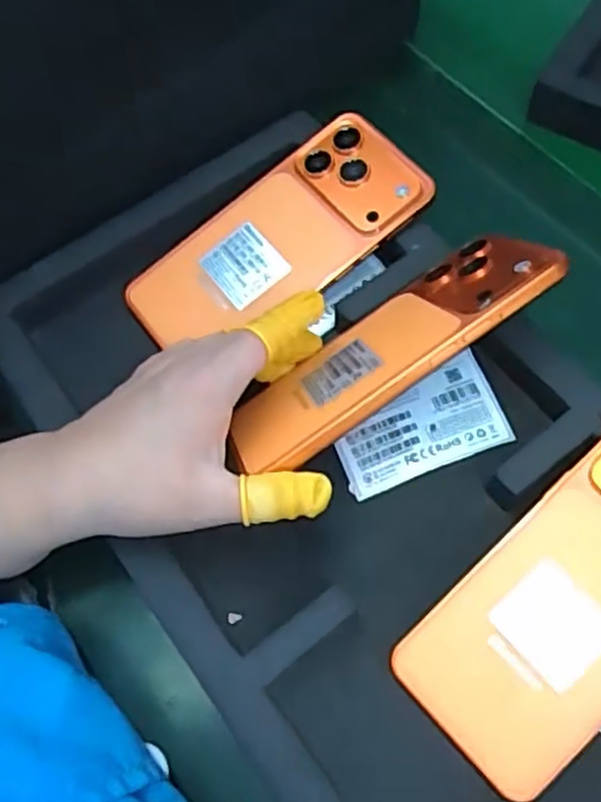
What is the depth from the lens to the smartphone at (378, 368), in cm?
32.4
